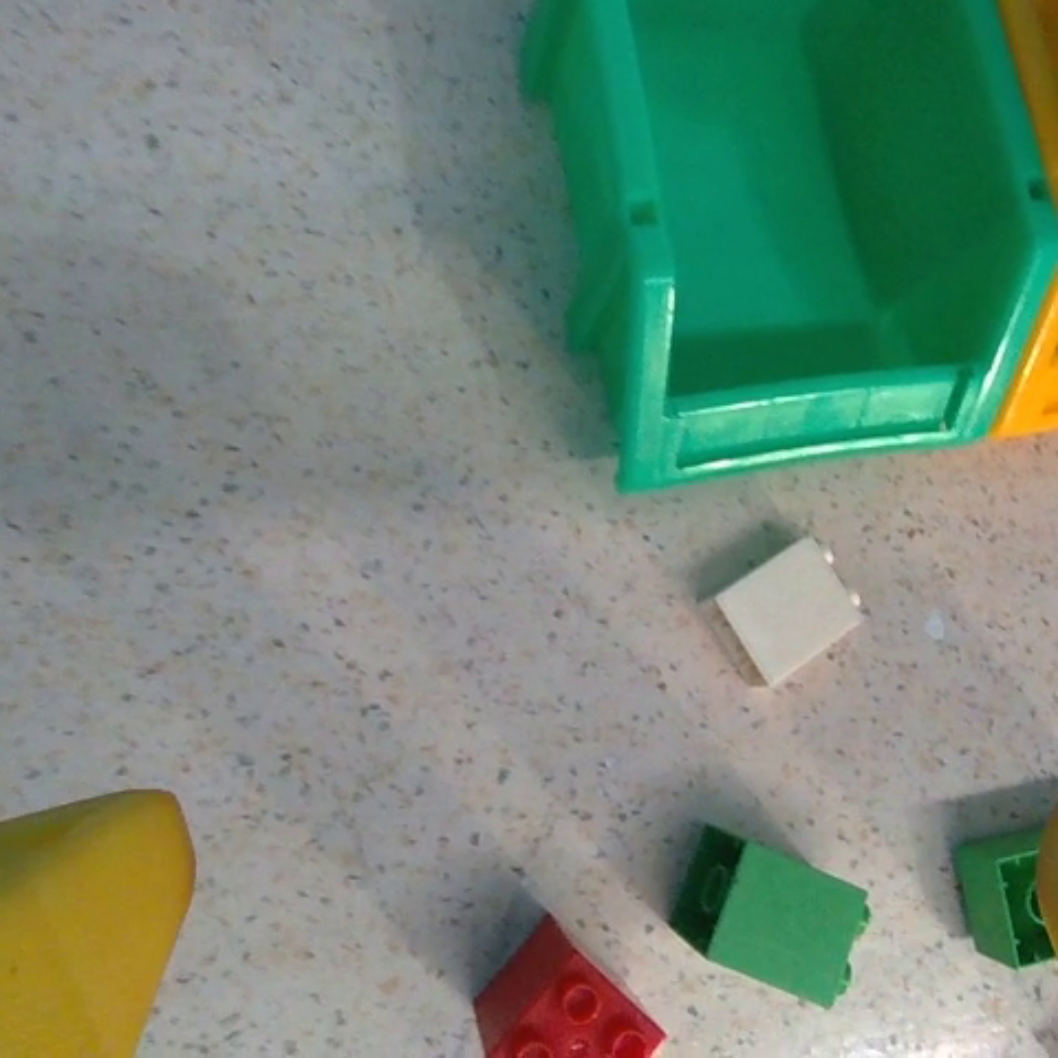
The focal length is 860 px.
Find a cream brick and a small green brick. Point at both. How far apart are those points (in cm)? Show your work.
Cream brick: pixel (787, 611), depth ≈ 25.7 cm
Small green brick: pixel (770, 909), depth ≈ 22.4 cm
Gap across the image ≈ 7.6 cm
Depth gap = 25.7 − 22.4 = 3.3 cm
Total distance = √(gap across the image² + depth gap²) = √(7.6² + 3.3²) = 8.3 cm
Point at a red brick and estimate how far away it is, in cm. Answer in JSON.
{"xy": [567, 1021], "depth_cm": 20.1}
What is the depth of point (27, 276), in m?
0.24
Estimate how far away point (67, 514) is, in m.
0.23
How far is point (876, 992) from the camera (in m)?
0.26
